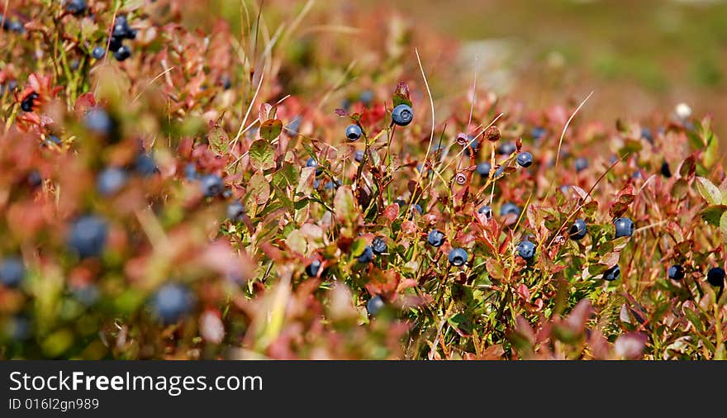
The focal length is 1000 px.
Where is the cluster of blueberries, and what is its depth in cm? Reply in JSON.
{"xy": [117, 40], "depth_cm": 33.2}
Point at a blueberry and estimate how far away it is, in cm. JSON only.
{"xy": [172, 302], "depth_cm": 19.5}
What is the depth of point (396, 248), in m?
0.28
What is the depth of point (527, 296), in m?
0.27
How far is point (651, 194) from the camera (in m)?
0.33
